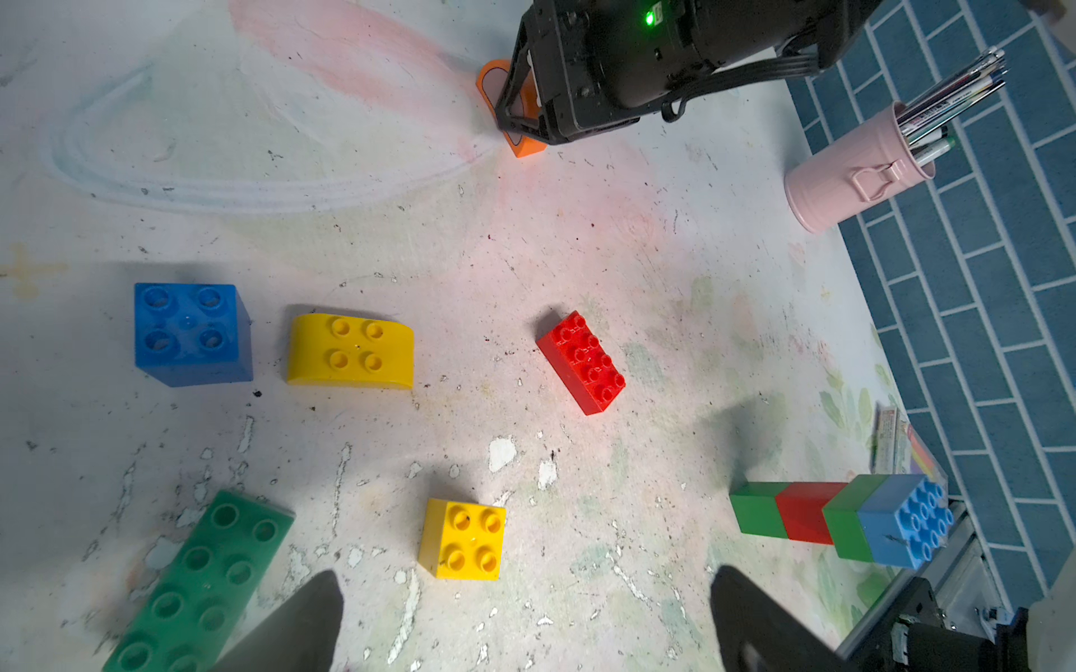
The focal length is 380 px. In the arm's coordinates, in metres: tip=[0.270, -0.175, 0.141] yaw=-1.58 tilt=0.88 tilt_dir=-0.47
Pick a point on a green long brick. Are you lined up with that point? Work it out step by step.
Green long brick: pixel (756, 498)
Where the gripper would land, going straight down: (411, 524)
Offset right in the image ≈ 0.268 m
Offset up in the image ≈ 0.007 m
Image right, in the arm's axes = (cos(yaw), sin(yaw)) = (cos(-1.58), sin(-1.58)) = (-0.009, -1.000)
Image up, in the arm's axes = (-sin(yaw), cos(yaw)) = (1.000, -0.009)
Move = offset right × image right + offset up × image up = 0.268 × (-0.009, -1.000) + 0.007 × (1.000, -0.009) = (0.005, -0.268) m
New position = tip + move = (0.270, -0.175) + (0.005, -0.268) = (0.275, -0.443) m
Distance to move = √(0.005² + (-0.268)²) = 0.268 m
Lined up (within 0.02 m)? 0.268 ≥ 0.02, so no
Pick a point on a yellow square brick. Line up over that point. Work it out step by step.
Yellow square brick: pixel (345, 351)
Where the gripper would land, going straight down: (411, 524)
Offset right in the image ≈ -0.044 m
Offset up in the image ≈ 0.081 m
Image right, in the arm's axes = (cos(yaw), sin(yaw)) = (cos(-1.58), sin(-1.58)) = (-0.009, -1.000)
Image up, in the arm's axes = (-sin(yaw), cos(yaw)) = (1.000, -0.009)
Move = offset right × image right + offset up × image up = -0.044 × (-0.009, -1.000) + 0.081 × (1.000, -0.009) = (0.081, 0.043) m
New position = tip + move = (0.270, -0.175) + (0.081, 0.043) = (0.351, -0.132) m
Distance to move = √(0.081² + 0.043²) = 0.092 m
Lined up before the move (within 0.02 m)? 0.092 ≥ 0.02, so no
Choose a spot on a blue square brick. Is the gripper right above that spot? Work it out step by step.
Blue square brick: pixel (192, 323)
Where the gripper would land, going straight down: (411, 524)
Offset right in the image ≈ -0.101 m
Offset up in the image ≈ 0.079 m
Image right, in the arm's axes = (cos(yaw), sin(yaw)) = (cos(-1.58), sin(-1.58)) = (-0.009, -1.000)
Image up, in the arm's axes = (-sin(yaw), cos(yaw)) = (1.000, -0.009)
Move = offset right × image right + offset up × image up = -0.101 × (-0.009, -1.000) + 0.079 × (1.000, -0.009) = (0.080, 0.100) m
New position = tip + move = (0.270, -0.175) + (0.080, 0.100) = (0.350, -0.075) m
Distance to move = √(0.080² + 0.100²) = 0.128 m
Lined up (within 0.02 m)? 0.128 ≥ 0.02, so no
